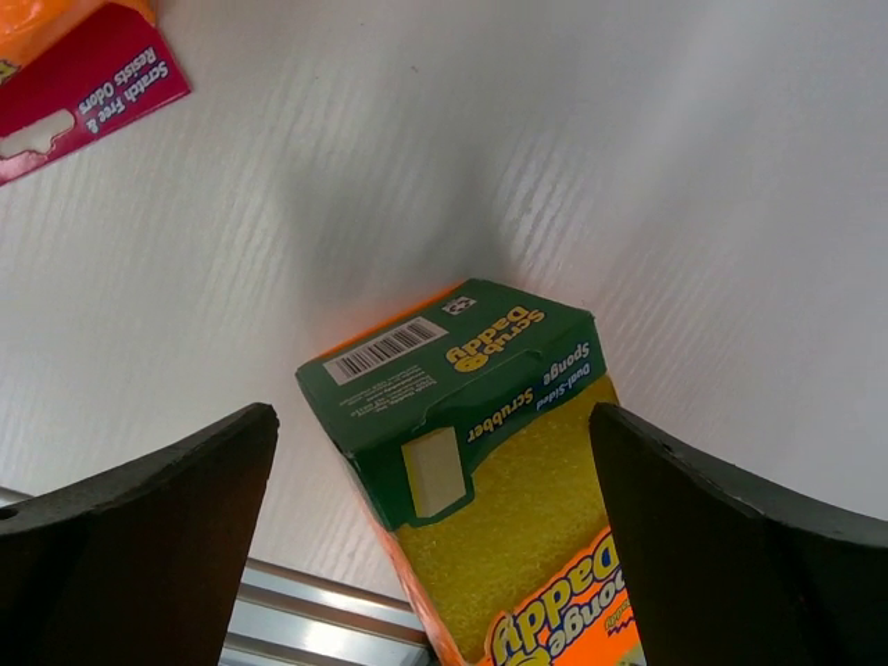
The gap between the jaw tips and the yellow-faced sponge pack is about 0.9 in.
